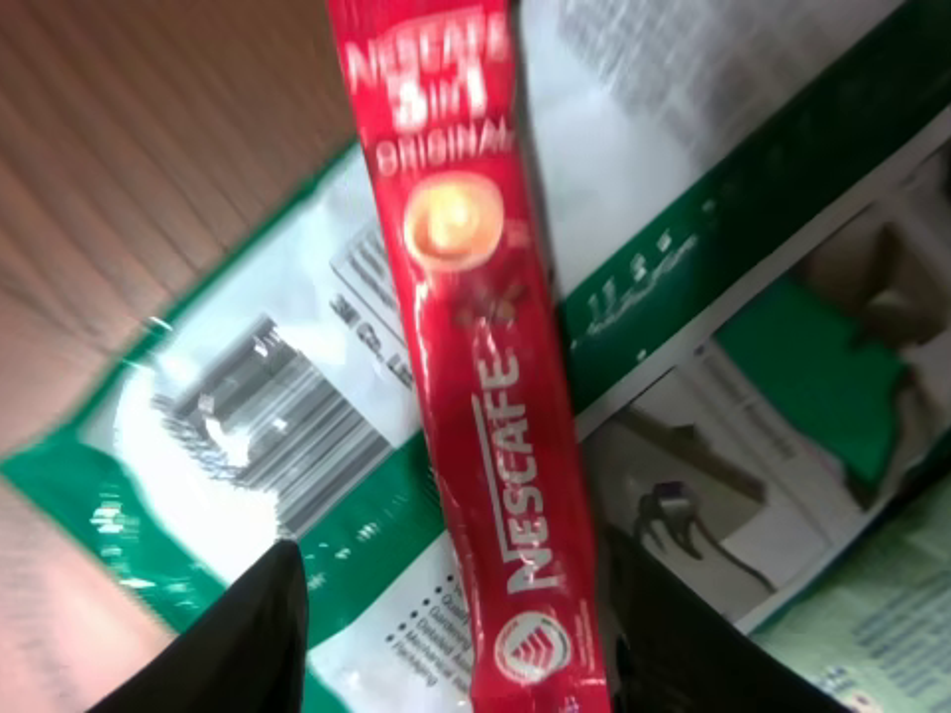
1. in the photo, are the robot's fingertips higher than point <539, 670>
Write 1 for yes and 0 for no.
1.
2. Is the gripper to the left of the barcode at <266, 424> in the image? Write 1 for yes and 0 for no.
0
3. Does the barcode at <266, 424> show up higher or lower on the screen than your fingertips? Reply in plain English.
The barcode at <266, 424> is higher in the 2D image.
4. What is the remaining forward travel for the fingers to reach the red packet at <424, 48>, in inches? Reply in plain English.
The fingertips would draw level with the red packet at <424, 48> after a forward move of 2.1 in.
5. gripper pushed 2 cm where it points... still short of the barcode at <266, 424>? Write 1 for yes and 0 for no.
1
